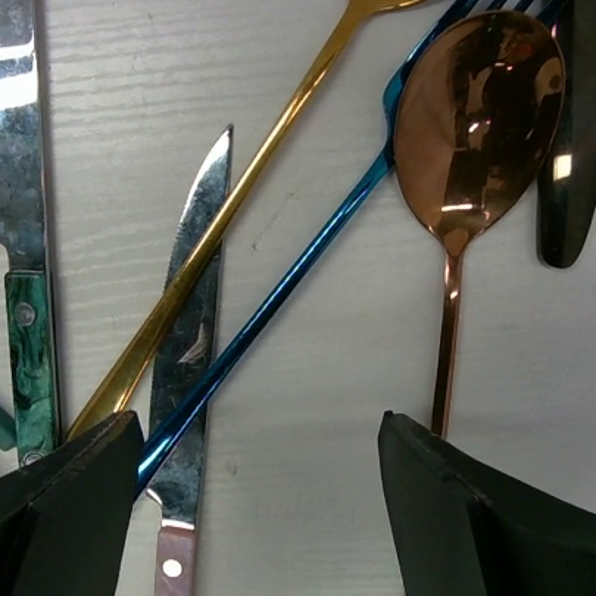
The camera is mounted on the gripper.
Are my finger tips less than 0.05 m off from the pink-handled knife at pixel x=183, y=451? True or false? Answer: True
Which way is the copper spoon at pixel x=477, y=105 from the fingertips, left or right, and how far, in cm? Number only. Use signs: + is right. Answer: +5.0
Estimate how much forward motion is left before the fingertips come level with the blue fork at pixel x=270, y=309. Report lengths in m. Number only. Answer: 0.033
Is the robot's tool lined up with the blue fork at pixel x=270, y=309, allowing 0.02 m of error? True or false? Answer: True
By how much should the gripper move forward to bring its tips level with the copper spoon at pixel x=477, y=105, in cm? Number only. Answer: 4.5
